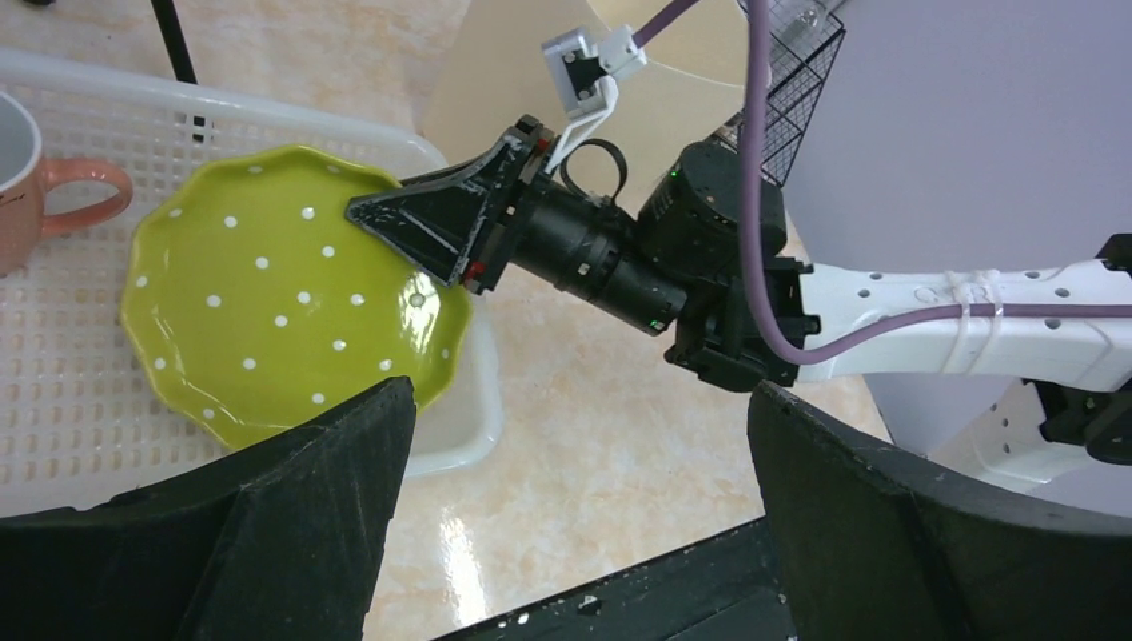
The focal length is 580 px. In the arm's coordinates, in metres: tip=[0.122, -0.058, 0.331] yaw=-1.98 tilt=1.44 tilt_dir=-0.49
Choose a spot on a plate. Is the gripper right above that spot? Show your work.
Plate: pixel (280, 313)
Going straight down, the gripper lands at: (321, 561)
Offset right in the picture ≈ -0.068 m
Offset up in the picture ≈ 0.125 m
Picture right, in the arm's axes = (cos(yaw), sin(yaw)) = (cos(-1.98), sin(-1.98)) = (-0.398, -0.917)
Picture up, in the arm's axes = (-sin(yaw), cos(yaw)) = (0.917, -0.398)
Move = offset right × picture right + offset up × picture up = -0.068 × (-0.398, -0.917) + 0.125 × (0.917, -0.398) = (0.142, 0.013) m
Target = tip + move = (0.122, -0.058) + (0.142, 0.013) = (0.264, -0.045) m
Length of the move = √(0.142² + 0.013²) = 0.143 m
Lined up (within 0.02 m)? 0.143 ≥ 0.02, so no
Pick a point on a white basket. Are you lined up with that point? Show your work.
White basket: pixel (96, 441)
Going straight down, the gripper lands at: (321, 561)
Offset right in the picture ≈ -0.143 m
Offset up in the picture ≈ 0.055 m
Picture right, in the arm's axes = (cos(yaw), sin(yaw)) = (cos(-1.98), sin(-1.98)) = (-0.398, -0.917)
Picture up, in the arm's axes = (-sin(yaw), cos(yaw)) = (0.917, -0.398)
Move = offset right × picture right + offset up × picture up = -0.143 × (-0.398, -0.917) + 0.055 × (0.917, -0.398) = (0.107, 0.109) m
Target = tip + move = (0.122, -0.058) + (0.107, 0.109) = (0.229, 0.051) m
Length of the move = √(0.107² + 0.109²) = 0.153 m
Lined up (within 0.02 m)? 0.153 ≥ 0.02, so no
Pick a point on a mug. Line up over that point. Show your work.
Mug: pixel (34, 174)
Going straight down, the gripper lands at: (321, 561)
Offset right in the picture ≈ -0.200 m
Offset up in the picture ≈ 0.159 m
Picture right, in the arm's axes = (cos(yaw), sin(yaw)) = (cos(-1.98), sin(-1.98)) = (-0.398, -0.917)
Picture up, in the arm's axes = (-sin(yaw), cos(yaw)) = (0.917, -0.398)
Move = offset right × picture right + offset up × picture up = -0.200 × (-0.398, -0.917) + 0.159 × (0.917, -0.398) = (0.225, 0.120) m
Target = tip + move = (0.122, -0.058) + (0.225, 0.120) = (0.347, 0.062) m
Length of the move = √(0.225² + 0.120²) = 0.255 m
Lined up before moving (within 0.02 m)? 0.255 ≥ 0.02, so no
